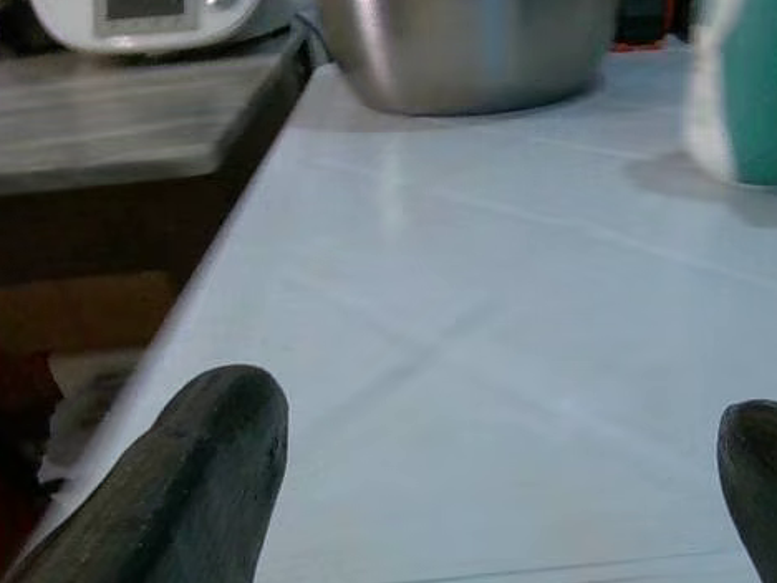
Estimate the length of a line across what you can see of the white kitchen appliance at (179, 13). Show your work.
Physical span: about 29.5 cm
Opposite edges: (37, 13), (292, 13)
Apparent span = 292 - 37 = 255 px
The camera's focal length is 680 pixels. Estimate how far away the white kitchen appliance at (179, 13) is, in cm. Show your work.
Distance from the camera = focal length * physical span / apparent span = 680 * 29.5 / 255 = 78.7 cm
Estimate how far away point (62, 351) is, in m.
1.07
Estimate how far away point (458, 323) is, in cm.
24.0
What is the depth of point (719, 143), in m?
0.32
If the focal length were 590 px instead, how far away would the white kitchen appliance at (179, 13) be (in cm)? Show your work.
Distance from the camera = focal length * physical span / apparent span = 590 * 29.5 / 255 = 68.3 cm
